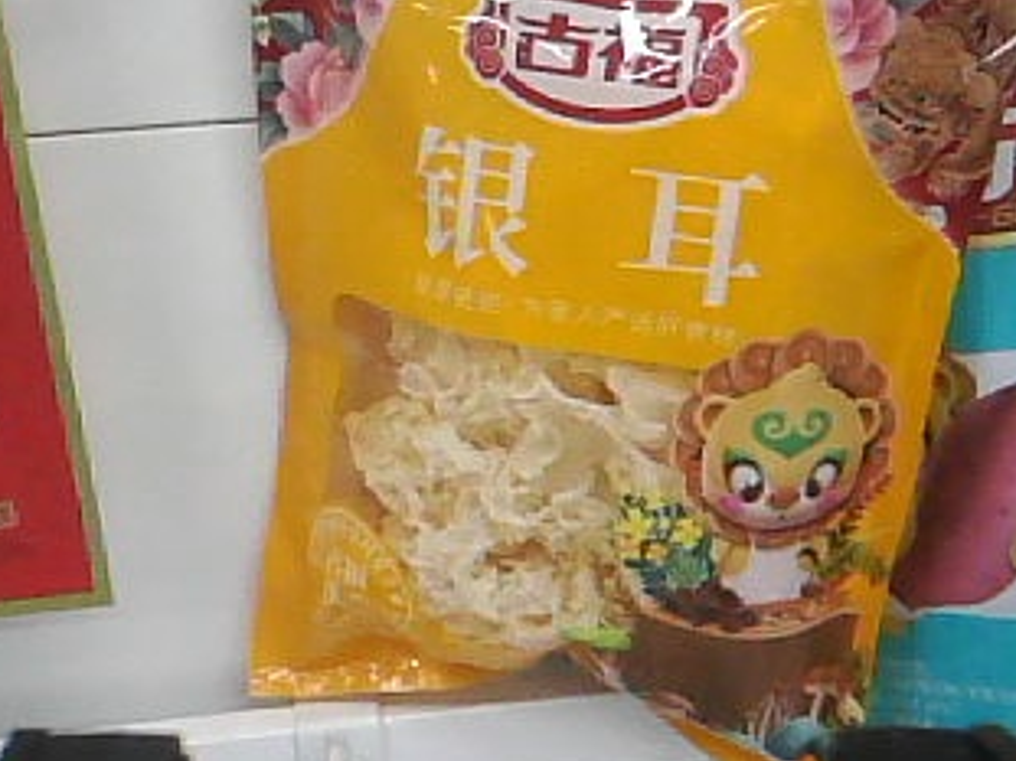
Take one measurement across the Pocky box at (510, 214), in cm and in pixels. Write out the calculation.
Actual size ~ 18.4 cm
Opposite edges: (264, 177), (952, 282)
Size in pixels = sqrt((952 - 264)**2 + (282 - 177)**2) = 696 px
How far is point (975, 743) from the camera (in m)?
0.12
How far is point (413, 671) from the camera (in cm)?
48.2
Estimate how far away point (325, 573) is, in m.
0.46
